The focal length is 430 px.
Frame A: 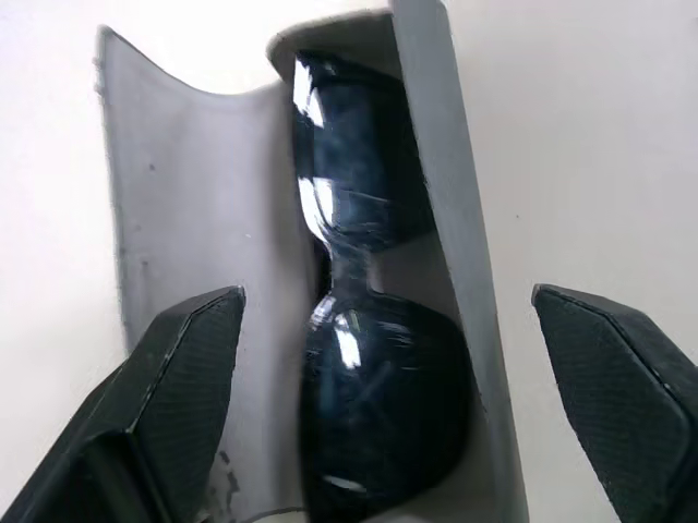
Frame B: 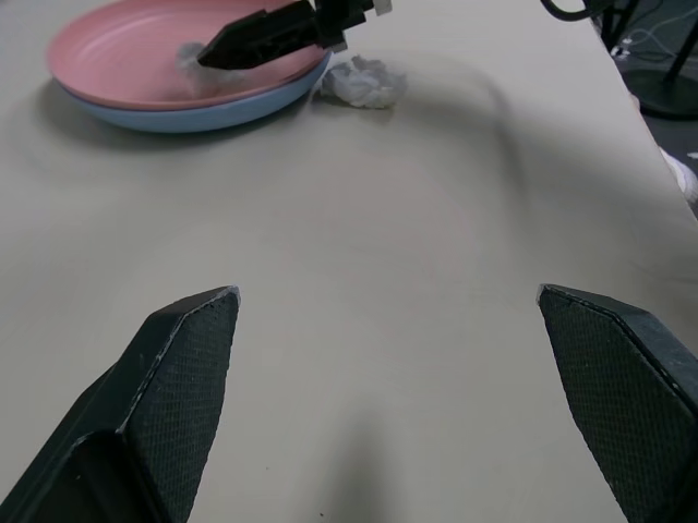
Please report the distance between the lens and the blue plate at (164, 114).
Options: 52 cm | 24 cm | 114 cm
24 cm
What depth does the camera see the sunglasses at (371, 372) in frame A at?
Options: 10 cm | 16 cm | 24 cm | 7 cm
10 cm
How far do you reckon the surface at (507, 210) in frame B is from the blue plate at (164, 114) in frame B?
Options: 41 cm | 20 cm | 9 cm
20 cm
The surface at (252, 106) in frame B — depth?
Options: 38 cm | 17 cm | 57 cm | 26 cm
26 cm
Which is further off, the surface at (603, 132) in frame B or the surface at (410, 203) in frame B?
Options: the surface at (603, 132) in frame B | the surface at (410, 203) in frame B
the surface at (603, 132) in frame B
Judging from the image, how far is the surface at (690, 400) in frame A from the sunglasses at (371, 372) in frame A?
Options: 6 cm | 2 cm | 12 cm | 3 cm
6 cm
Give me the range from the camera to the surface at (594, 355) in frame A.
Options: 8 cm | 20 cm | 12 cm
8 cm
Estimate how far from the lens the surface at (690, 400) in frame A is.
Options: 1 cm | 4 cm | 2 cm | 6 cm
6 cm
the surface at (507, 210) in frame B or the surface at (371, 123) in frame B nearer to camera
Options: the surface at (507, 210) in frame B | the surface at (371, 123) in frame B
the surface at (507, 210) in frame B
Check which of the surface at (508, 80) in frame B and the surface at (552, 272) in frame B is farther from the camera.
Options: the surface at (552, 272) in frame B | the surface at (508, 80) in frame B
the surface at (508, 80) in frame B
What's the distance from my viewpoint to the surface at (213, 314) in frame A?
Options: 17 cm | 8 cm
8 cm
